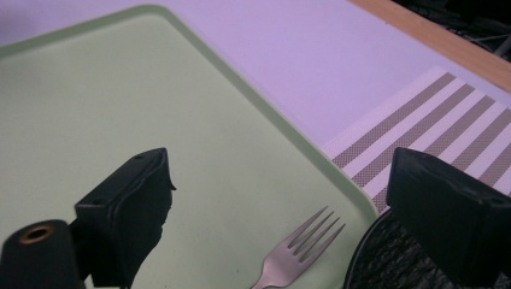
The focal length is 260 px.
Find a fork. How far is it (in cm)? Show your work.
Location: (292, 257)
Edge pixels: (283, 241), (309, 266)
Size in the image = √((309 − 283)² + (266 − 241)²) = 36 px
Real size ≈ 2.4 cm
Distance = focal length × real size / size in the image = 260 × 2.4 / 36 = 17.3 cm
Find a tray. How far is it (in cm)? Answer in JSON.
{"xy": [119, 88], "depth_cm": 26.4}
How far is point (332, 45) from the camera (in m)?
0.324
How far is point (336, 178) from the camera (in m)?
0.211
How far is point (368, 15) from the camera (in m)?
0.370
